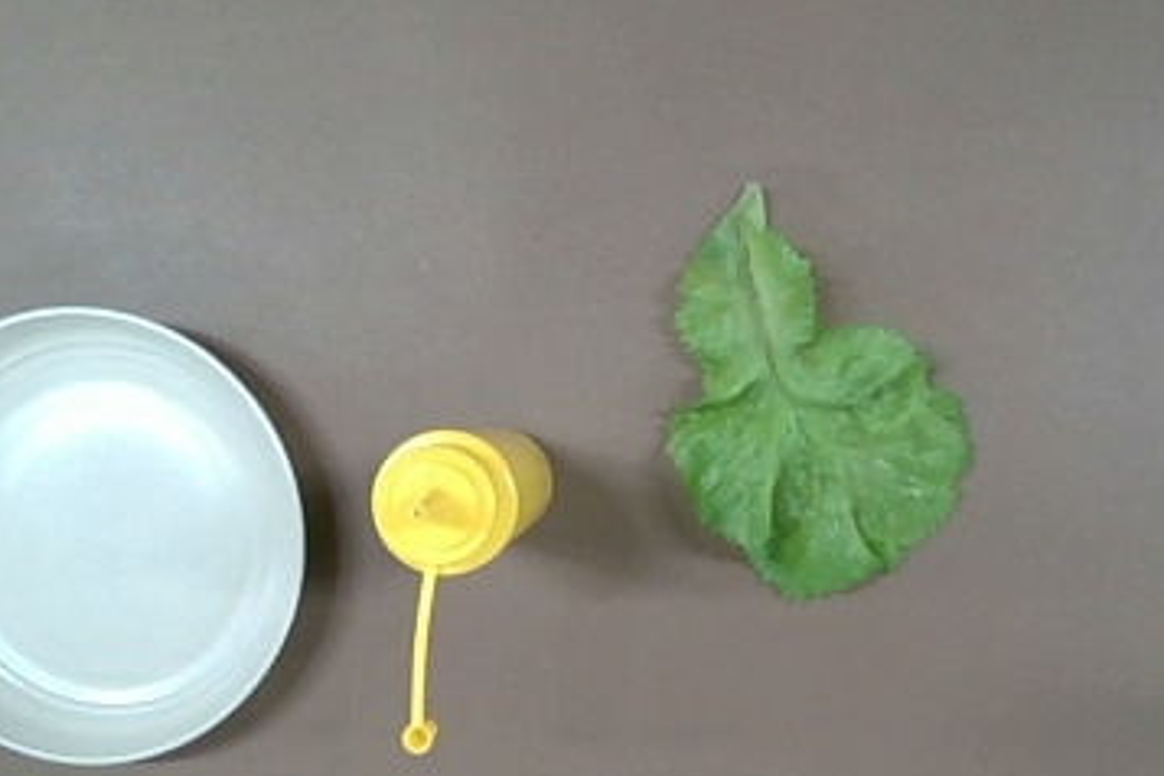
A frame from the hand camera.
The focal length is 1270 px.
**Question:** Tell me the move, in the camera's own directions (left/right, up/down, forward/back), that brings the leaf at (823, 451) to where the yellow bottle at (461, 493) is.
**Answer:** 134 mm to the left, 18 mm down and 130 mm back

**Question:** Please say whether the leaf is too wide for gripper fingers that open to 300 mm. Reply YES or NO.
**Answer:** NO

